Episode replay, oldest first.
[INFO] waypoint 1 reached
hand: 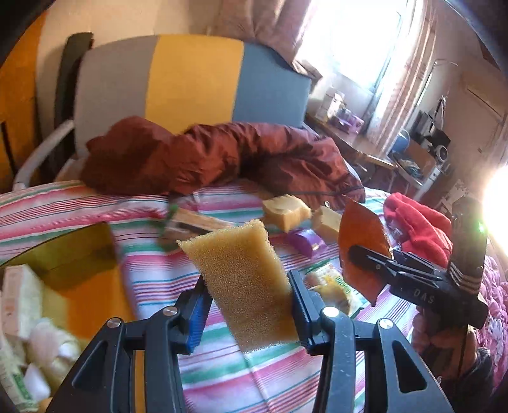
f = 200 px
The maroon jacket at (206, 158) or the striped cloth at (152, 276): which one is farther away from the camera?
the maroon jacket

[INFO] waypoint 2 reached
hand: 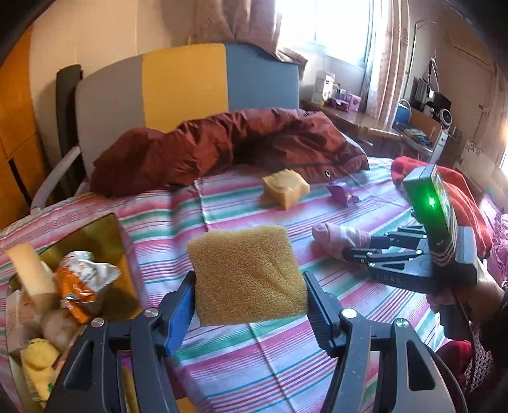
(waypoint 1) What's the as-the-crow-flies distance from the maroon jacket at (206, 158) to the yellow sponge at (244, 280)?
24.3 centimeters

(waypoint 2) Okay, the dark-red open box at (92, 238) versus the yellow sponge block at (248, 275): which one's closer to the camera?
the yellow sponge block

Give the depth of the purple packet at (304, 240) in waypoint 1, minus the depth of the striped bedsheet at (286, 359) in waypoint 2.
14.5 centimeters

